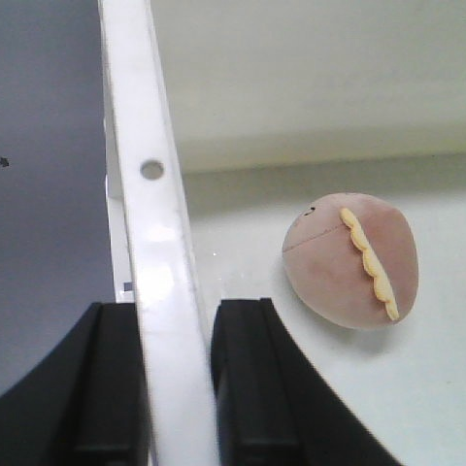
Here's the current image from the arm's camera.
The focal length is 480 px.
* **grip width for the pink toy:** 0.08 m
